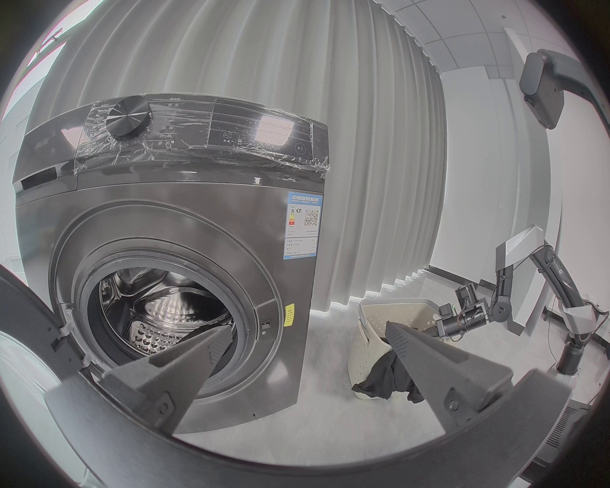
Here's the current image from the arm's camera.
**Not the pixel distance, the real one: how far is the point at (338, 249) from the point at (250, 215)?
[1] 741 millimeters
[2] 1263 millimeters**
1

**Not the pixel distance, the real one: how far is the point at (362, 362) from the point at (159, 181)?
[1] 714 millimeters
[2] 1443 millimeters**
1

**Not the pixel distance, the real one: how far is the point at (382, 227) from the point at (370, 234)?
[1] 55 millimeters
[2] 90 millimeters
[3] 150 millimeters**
3

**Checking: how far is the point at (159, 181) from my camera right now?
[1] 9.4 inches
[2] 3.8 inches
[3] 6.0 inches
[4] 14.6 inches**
3

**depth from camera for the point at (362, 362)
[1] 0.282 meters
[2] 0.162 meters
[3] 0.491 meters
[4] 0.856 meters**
3

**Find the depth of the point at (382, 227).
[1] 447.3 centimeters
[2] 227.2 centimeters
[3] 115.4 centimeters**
3

